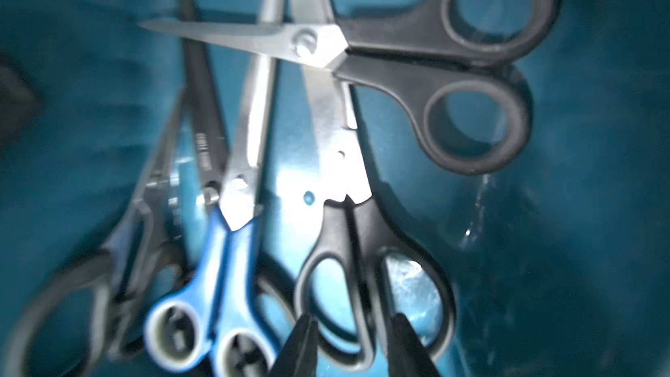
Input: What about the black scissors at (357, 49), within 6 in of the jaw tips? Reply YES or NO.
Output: YES
